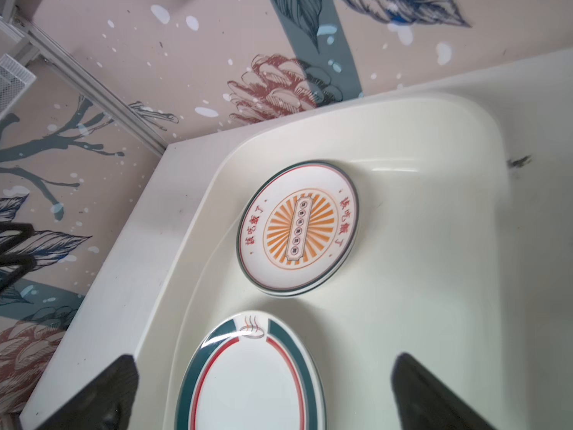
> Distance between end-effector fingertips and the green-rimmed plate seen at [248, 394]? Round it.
Around 9 inches to the green-rimmed plate seen at [248, 394].
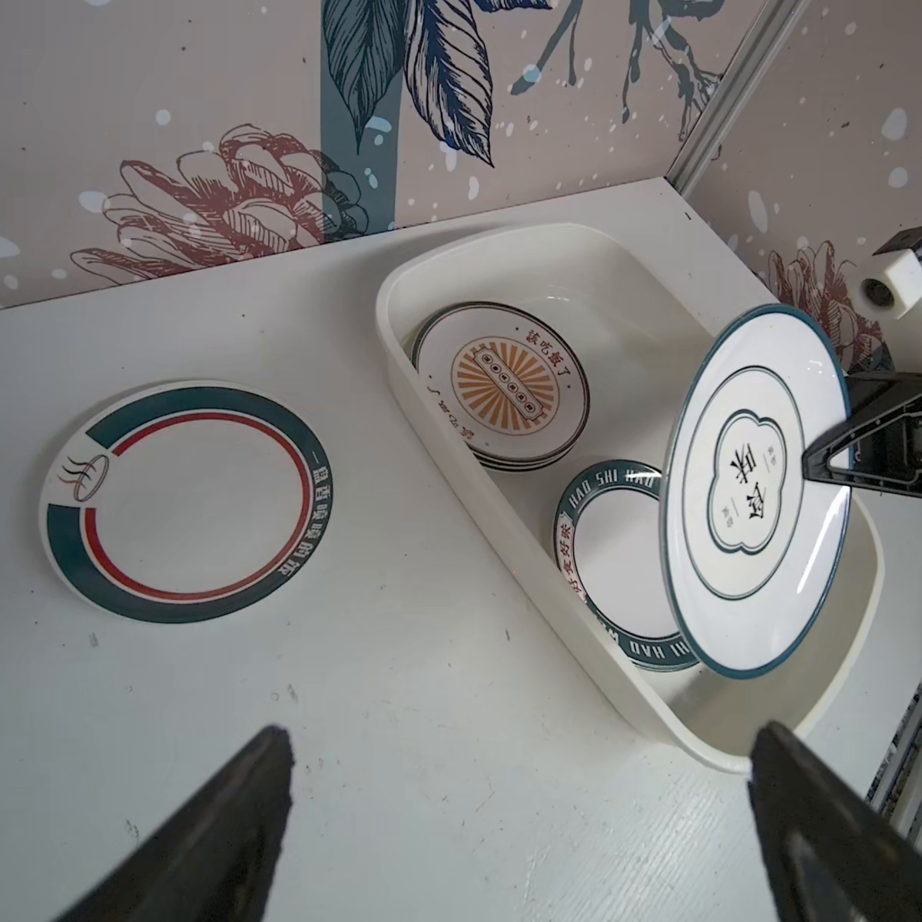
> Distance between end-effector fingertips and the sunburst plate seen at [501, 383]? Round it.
Around 17 inches to the sunburst plate seen at [501, 383].
